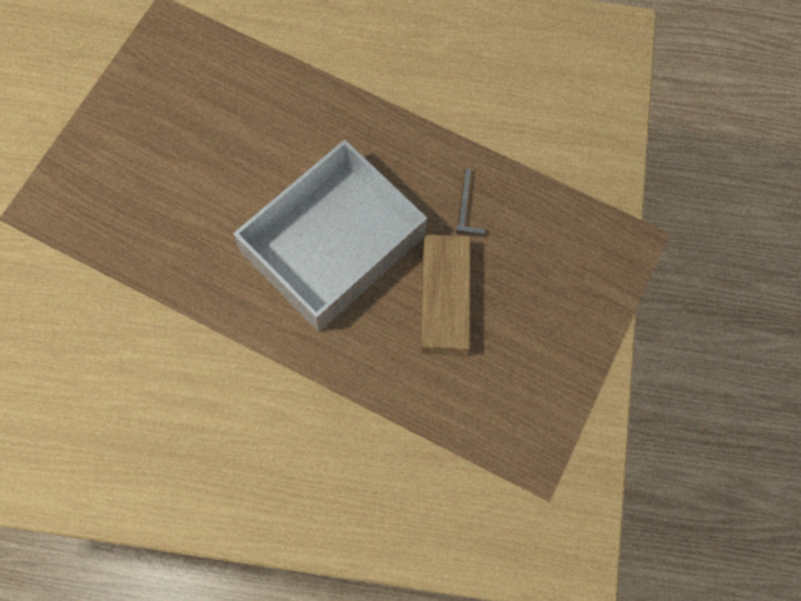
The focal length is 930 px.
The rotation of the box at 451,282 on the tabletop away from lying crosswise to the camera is 88°.
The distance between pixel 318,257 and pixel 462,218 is 5.4 inches.
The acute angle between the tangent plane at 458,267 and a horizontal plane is 0°.
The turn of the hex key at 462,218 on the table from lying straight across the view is 83°.
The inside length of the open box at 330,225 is 5.0 inches.
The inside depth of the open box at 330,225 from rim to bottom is 1.6 inches.
